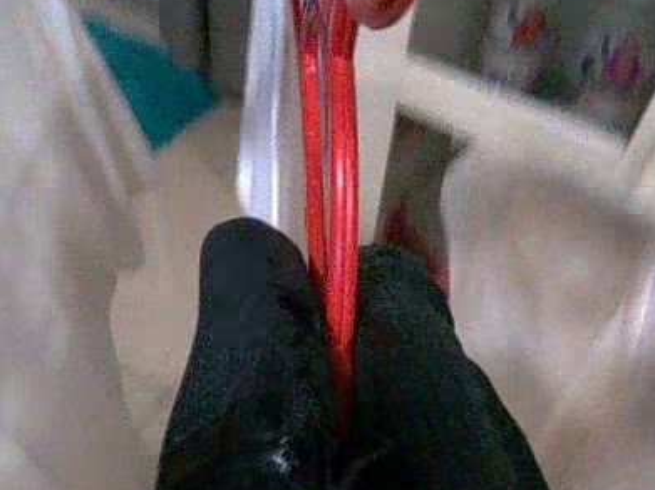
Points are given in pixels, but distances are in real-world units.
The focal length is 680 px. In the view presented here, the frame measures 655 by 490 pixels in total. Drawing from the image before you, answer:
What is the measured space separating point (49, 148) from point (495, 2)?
511 millimetres

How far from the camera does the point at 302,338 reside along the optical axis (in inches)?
2.71

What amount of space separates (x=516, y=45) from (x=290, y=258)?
0.72 m

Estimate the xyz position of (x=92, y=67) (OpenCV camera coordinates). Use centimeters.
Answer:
(-16.0, -12.1, 44.1)

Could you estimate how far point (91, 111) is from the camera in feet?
1.47

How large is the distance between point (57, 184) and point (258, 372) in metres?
0.39

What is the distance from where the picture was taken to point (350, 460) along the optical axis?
65 millimetres

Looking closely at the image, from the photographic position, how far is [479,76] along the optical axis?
771mm

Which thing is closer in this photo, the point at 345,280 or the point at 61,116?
the point at 345,280

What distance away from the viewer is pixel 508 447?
0.214ft

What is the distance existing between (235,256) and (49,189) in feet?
1.21

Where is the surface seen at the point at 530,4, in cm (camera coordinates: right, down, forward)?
(20.8, -24.9, 70.3)

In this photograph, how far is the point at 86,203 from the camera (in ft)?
1.48

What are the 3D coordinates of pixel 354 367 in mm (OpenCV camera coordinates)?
(3, 13, 73)

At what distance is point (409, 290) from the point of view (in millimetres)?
79

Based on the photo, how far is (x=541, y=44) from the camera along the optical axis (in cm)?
71.7

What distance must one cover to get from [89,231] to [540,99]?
510 millimetres

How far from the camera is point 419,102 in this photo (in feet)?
2.61

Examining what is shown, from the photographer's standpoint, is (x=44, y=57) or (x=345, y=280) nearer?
(x=345, y=280)

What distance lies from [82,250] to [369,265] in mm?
403
